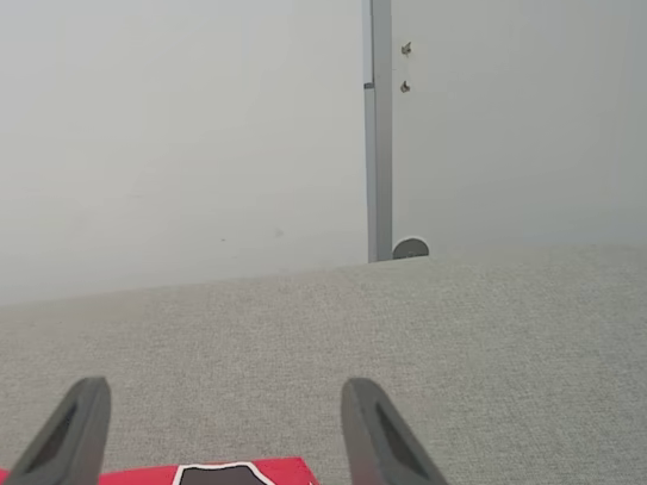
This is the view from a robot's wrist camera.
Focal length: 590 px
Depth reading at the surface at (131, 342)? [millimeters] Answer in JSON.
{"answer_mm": 395}
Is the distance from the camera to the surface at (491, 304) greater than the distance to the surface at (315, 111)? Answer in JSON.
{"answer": false}
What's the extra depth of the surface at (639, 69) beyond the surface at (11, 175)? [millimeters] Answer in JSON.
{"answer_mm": 114}
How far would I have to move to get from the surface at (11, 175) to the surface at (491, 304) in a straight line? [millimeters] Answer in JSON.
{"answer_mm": 507}
